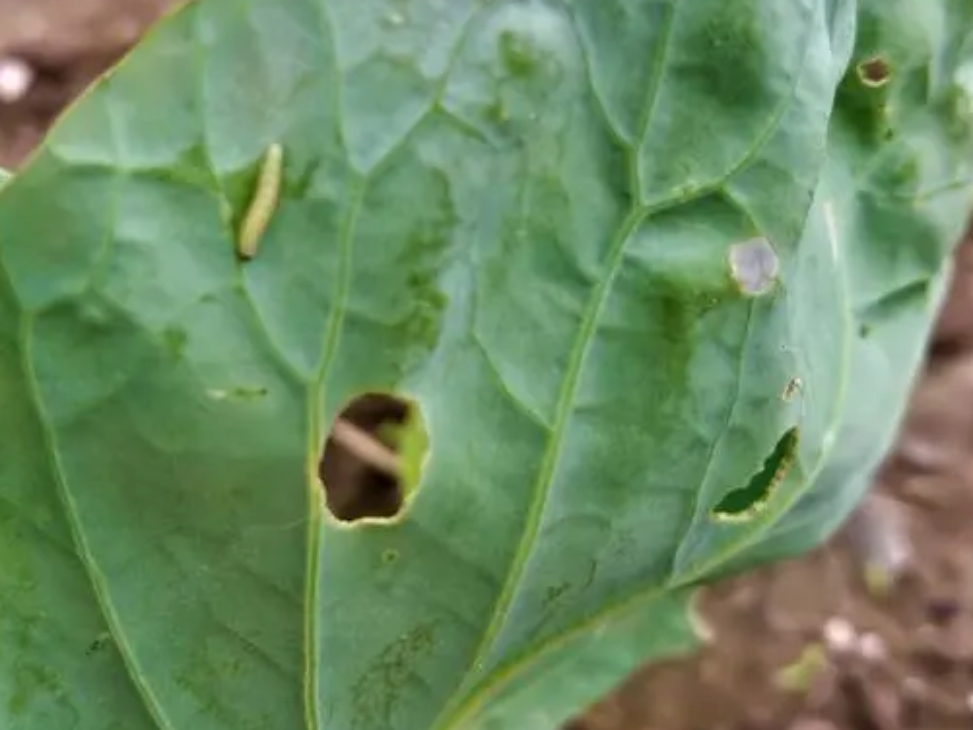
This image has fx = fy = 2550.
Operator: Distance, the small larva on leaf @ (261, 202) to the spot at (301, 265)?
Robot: 0.7cm
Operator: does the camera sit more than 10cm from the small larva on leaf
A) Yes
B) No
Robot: A)
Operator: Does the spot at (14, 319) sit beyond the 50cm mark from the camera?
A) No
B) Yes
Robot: A)
